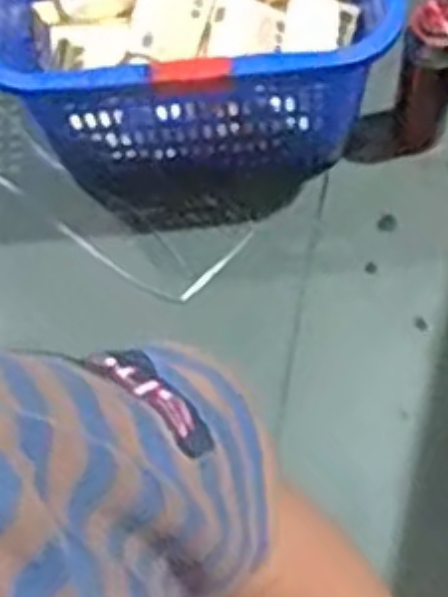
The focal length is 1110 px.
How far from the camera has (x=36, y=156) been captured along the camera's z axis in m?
1.608

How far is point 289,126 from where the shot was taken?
1392mm

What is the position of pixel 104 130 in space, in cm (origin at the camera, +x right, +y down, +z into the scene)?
(-14.7, -20.7, 136.1)

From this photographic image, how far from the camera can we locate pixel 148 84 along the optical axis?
1.208 metres

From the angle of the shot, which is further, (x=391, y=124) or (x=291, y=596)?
(x=391, y=124)

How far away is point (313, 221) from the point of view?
1.519 meters

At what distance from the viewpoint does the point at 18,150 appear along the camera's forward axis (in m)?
1.602

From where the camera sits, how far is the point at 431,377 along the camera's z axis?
145.0 cm

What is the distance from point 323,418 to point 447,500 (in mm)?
179

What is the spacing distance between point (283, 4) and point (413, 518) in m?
0.652

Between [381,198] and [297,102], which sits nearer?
[297,102]

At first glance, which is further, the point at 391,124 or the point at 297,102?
the point at 391,124

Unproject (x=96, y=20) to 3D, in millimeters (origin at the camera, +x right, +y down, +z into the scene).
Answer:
(-166, -359, 1415)

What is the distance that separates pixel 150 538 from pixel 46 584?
0.074 m

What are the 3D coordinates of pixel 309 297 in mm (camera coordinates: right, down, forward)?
(114, -2, 1492)

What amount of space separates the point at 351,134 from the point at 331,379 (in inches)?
13.05

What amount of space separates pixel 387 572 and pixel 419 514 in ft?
0.258

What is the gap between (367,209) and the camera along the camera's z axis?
1.519 m

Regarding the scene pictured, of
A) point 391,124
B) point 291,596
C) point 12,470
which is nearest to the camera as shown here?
point 12,470

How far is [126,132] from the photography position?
1.379 m

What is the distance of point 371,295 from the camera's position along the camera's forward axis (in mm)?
1485

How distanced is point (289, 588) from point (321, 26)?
1015mm

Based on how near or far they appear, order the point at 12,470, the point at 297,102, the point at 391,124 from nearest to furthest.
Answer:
the point at 12,470
the point at 297,102
the point at 391,124
